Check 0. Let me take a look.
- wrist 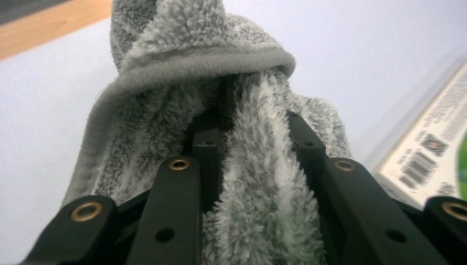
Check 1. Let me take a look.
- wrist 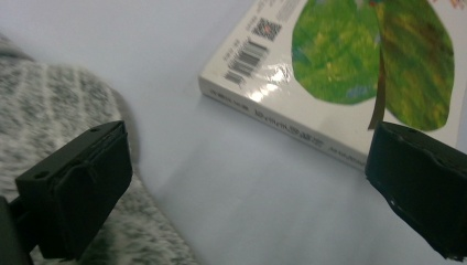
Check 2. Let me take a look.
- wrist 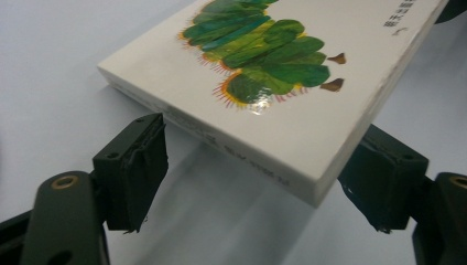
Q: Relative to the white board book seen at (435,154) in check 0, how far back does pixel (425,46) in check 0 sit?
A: 5.3 cm more distance.
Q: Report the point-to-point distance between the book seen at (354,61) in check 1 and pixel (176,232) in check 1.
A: About 13.1 cm, straight-line.
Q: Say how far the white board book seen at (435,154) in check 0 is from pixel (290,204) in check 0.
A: I'd say 18.7 cm.
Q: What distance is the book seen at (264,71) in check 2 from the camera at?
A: Close to 9.5 cm.
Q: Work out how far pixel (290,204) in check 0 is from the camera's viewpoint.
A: Maybe 6.8 cm.
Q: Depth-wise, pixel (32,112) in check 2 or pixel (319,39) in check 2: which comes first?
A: Pixel (319,39) in check 2.
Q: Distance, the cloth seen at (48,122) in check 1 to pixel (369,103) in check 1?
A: I'd say 16.3 cm.
